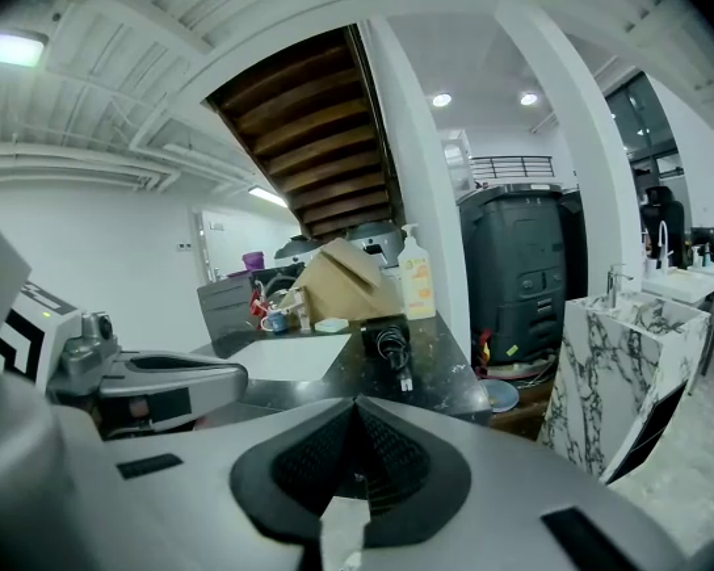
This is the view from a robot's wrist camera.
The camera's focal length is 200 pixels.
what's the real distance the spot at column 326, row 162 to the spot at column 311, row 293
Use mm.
approx. 1854 mm
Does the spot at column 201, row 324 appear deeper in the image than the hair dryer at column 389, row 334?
yes
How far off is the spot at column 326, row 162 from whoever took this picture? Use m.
approx. 1.991 m
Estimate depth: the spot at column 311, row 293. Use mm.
approx. 773 mm
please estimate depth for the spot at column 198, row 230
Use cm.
approx. 234.5 cm
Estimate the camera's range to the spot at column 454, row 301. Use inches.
approx. 33.9 in
